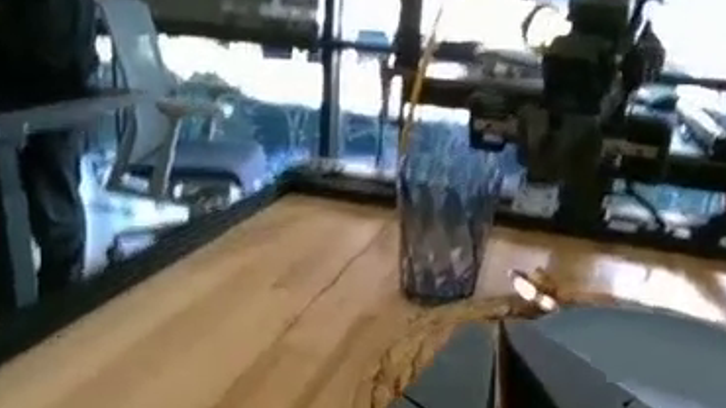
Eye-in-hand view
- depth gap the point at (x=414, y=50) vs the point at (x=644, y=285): 53.5 centimeters
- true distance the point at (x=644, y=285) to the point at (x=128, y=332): 46.0 centimeters
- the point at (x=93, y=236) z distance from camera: 219.3 centimeters
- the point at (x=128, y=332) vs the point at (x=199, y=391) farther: The point at (x=128, y=332)
